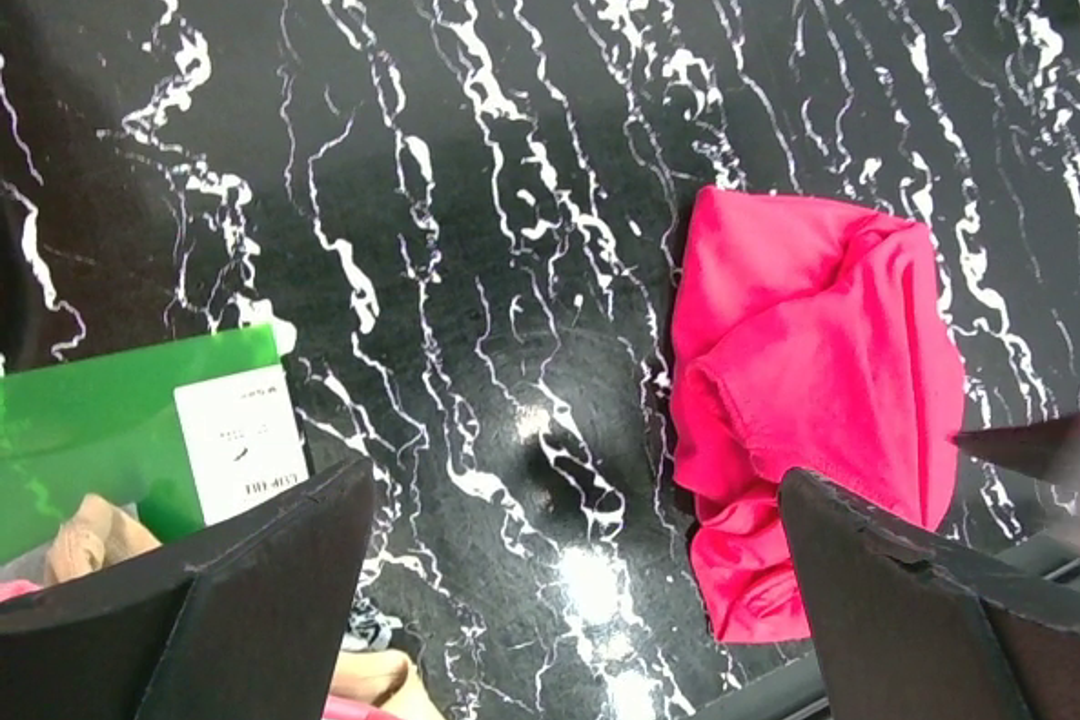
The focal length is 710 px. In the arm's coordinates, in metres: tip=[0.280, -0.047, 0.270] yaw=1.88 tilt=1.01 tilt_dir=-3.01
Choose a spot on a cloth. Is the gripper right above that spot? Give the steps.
Cloth: pixel (820, 363)
Where the gripper would land: (450, 473)
Gap right in the image ~ 0.203 m
Gap up in the image ~ 0.065 m
Image right, in the arm's axes = (cos(yaw), sin(yaw)) = (cos(1.88), sin(1.88)) = (-0.304, 0.953)
Image up, in the arm's axes = (-sin(yaw), cos(yaw)) = (-0.953, -0.304)
Move = gap right * image right + gap up * image up = 0.203 * (-0.304, 0.953) + 0.065 * (-0.953, -0.304) = (-0.124, 0.174) m
Target = tip + move = (0.280, -0.047) + (-0.124, 0.174) = (0.156, 0.127) m
Distance to move = sqrt((-0.124)**2 + 0.174**2) = 0.214 m
Lined up (within 0.02 m)? 0.214 >= 0.02, so no
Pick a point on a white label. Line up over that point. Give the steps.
White label: pixel (237, 418)
Where the gripper would land: (450, 473)
Gap right in the image ~ -0.108 m
Gap up in the image ~ 0.025 m
Image right, in the arm's axes = (cos(yaw), sin(yaw)) = (cos(1.88), sin(1.88)) = (-0.304, 0.953)
Image up, in the arm's axes = (-sin(yaw), cos(yaw)) = (-0.953, -0.304)
Move = gap right * image right + gap up * image up = -0.108 * (-0.304, 0.953) + 0.025 * (-0.953, -0.304) = (0.009, -0.111) m
Target = tip + move = (0.280, -0.047) + (0.009, -0.111) = (0.289, -0.158) m
Distance to move = sqrt(0.009**2 + (-0.111)**2) = 0.111 m
Lined up before moving (within 0.02 m)? 0.111 >= 0.02, so no
